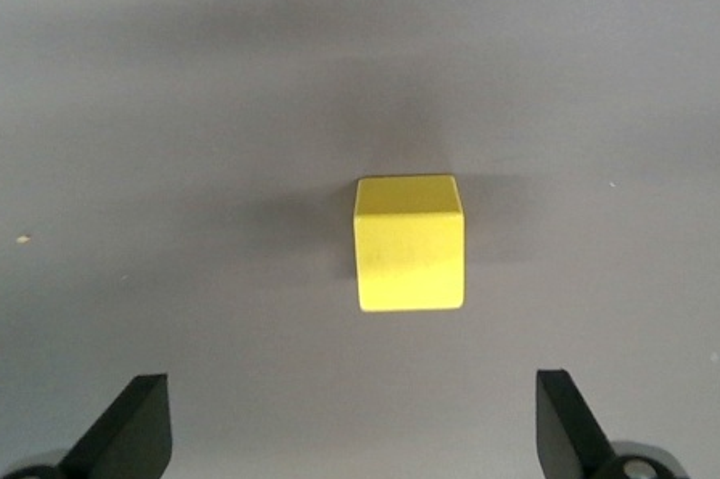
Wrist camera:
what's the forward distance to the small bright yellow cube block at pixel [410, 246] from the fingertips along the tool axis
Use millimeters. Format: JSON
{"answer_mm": 119}
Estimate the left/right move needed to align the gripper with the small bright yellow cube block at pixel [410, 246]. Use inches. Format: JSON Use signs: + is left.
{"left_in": -0.8}
